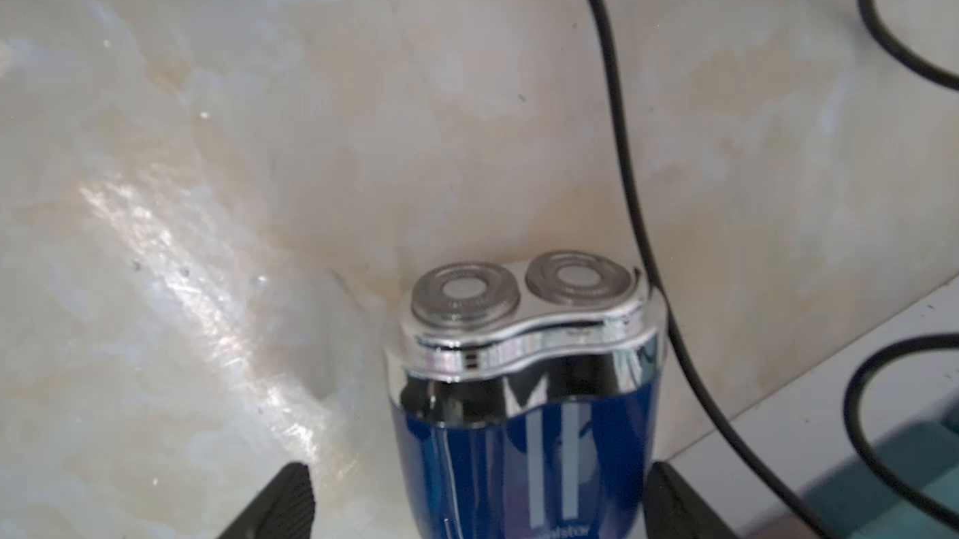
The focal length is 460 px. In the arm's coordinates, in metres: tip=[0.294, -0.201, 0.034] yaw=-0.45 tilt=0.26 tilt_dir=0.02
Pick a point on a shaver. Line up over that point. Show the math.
Shaver: pixel (521, 426)
Going straight down, the gripper lands at: (478, 489)
Gap right in the picture ≈ 0.006 m
Gap up in the picture ≈ 0.023 m
Picture right, in the arm's axes = (cos(yaw), sin(yaw)) = (cos(-0.45), sin(-0.45)) = (0.900, -0.435)
Picture up, in the arm's axes = (-sin(yaw), cos(yaw)) = (0.435, 0.900)
Move = gap right * picture right + gap up * picture up = 0.006 * (0.900, -0.435) + 0.023 * (0.435, 0.900) = (0.015, 0.018) m
Goal = tip + move = (0.294, -0.201) + (0.015, 0.018) = (0.309, -0.183) m
Length of the move = sqrt(0.015^2 + 0.018^2) = 0.023 m
Lined up before the move (within 0.02 m)? 0.023 >= 0.02, so no
